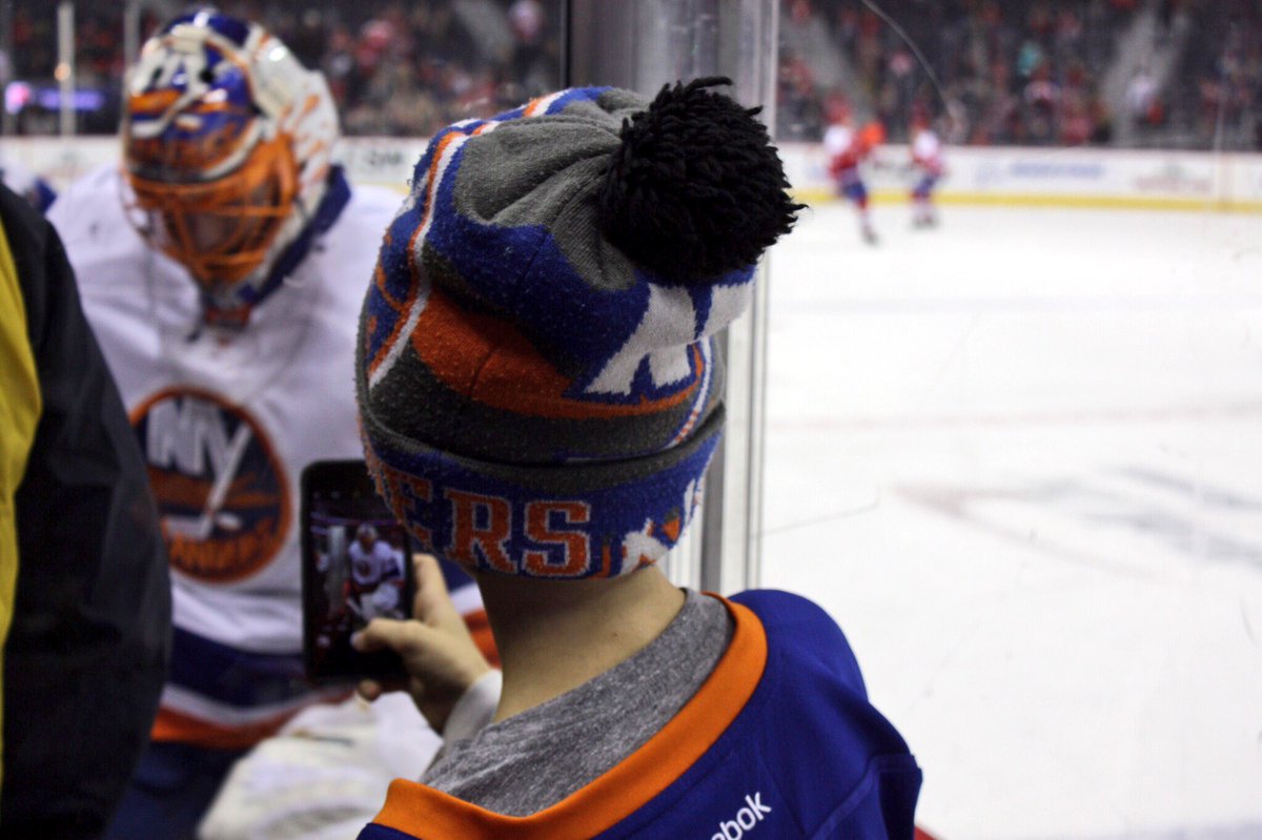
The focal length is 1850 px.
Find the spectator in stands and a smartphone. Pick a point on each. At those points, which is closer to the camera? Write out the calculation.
Spectator in stands: pixel (602, 484), depth: about 89.1 cm
Smartphone: pixel (348, 572), depth: about 124.6 cm
Comparison: 89.1 < 124.6
Answer: spectator in stands
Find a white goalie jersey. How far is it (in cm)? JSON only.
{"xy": [231, 441], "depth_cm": 206.0}
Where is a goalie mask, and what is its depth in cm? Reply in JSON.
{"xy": [223, 150], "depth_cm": 203.8}
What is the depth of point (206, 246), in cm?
203.1
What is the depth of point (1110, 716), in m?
1.35
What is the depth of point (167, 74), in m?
2.05
